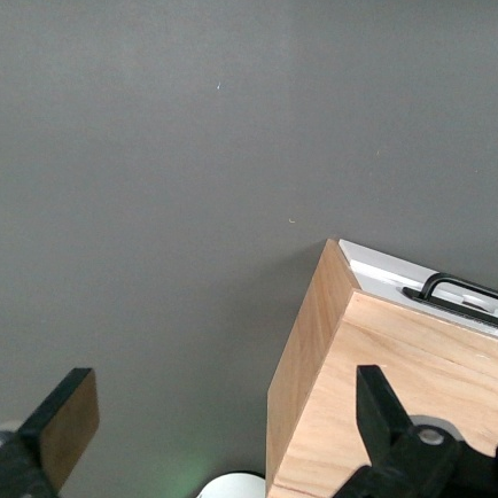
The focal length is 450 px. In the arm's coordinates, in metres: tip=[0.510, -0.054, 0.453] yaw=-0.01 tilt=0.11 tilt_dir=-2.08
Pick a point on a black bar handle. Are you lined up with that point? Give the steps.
Black bar handle: pixel (437, 279)
Spot straight below the gripper: (266, 211)
Gap right in the image ≈ 0.184 m
Gap up in the image ≈ -0.051 m
Image right, in the arm's axes = (cos(yaw), sin(yaw)) = (cos(-0.01), sin(-0.01)) = (1.000, -0.010)
Image up, in the arm's axes = (-sin(yaw), cos(yaw)) = (0.010, 1.000)
Move = gap right × image right + gap up × image up = 0.184 × (1.000, -0.010) + (-0.051) × (0.010, 1.000) = (0.183, -0.053) m
Goal = tip + move = (0.510, -0.054) + (0.183, -0.053) = (0.693, -0.107) m
Length of the move = √(0.183² + (-0.053)²) = 0.191 m
Lined up (within 0.02 m)? 0.191 ≥ 0.02, so no
